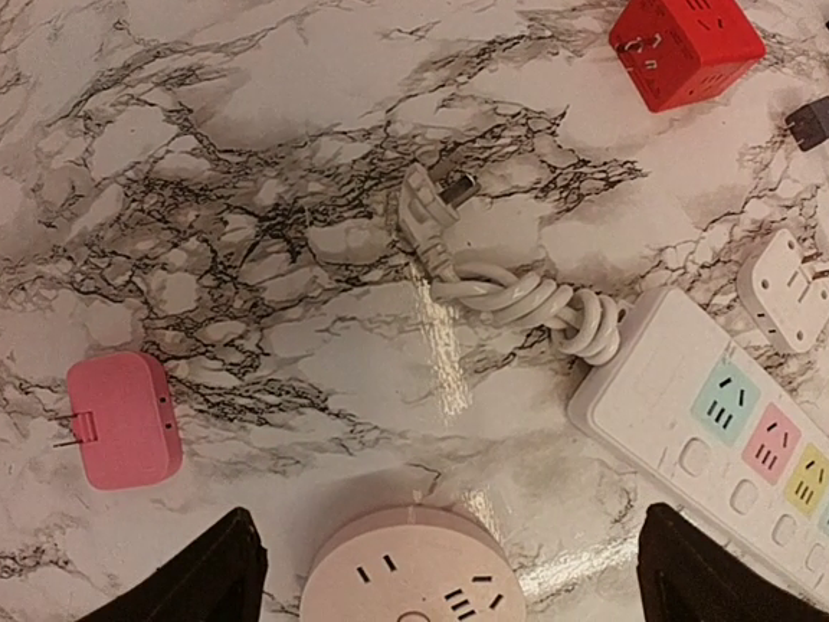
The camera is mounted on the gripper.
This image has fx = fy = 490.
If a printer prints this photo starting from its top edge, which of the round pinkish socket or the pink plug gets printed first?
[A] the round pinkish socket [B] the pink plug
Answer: [B]
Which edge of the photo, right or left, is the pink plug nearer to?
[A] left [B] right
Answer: [A]
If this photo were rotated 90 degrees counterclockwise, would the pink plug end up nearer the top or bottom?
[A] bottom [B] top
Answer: [A]
